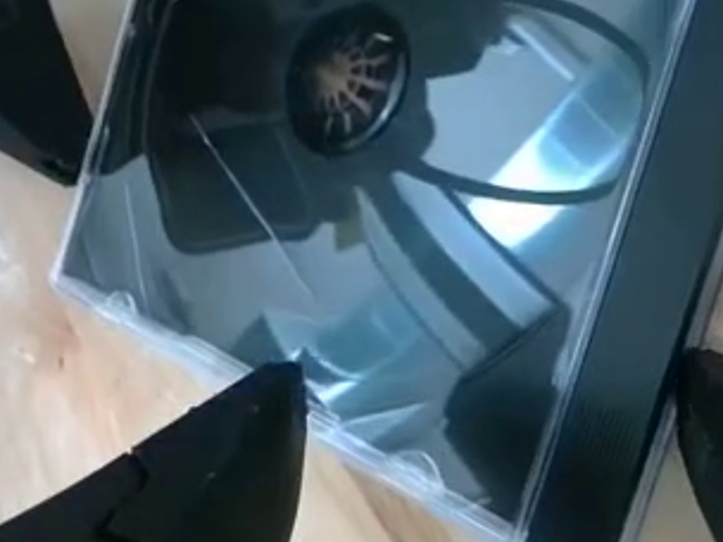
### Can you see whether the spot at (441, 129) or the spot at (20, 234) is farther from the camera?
the spot at (20, 234)

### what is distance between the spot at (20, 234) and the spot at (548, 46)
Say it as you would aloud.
fifteen centimetres

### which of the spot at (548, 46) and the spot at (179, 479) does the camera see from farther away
the spot at (548, 46)

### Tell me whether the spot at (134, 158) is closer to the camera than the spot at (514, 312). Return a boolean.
false

